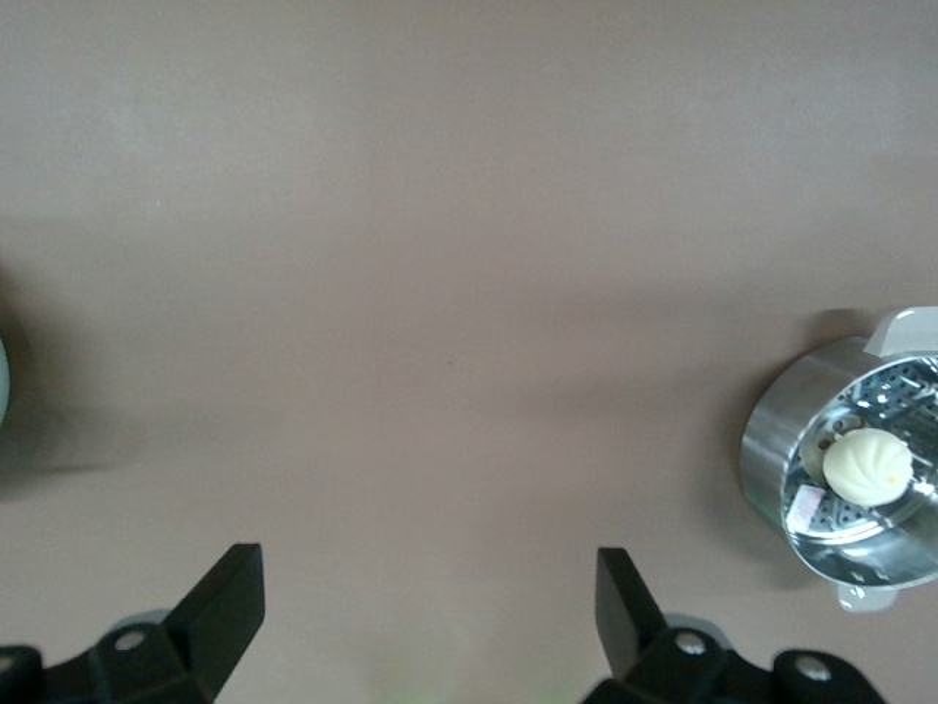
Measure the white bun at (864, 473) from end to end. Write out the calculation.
Physical size ≈ 7.6 cm
Opposite edges: (852, 502), (882, 430)
Apparent size = √((882 − 852)² + (502 − 430)²) = 78 px
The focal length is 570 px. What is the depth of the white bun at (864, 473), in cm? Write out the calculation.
Depth = focal length × physical size / apparent size = 570 × 7.6 / 78 = 55.5 cm
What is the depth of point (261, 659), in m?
0.62
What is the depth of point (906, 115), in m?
0.51
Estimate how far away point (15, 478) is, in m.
0.55
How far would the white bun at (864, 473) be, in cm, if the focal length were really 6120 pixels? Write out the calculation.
Depth = focal length × physical size / apparent size = 6120 × 7.6 / 78 = 596.3 cm
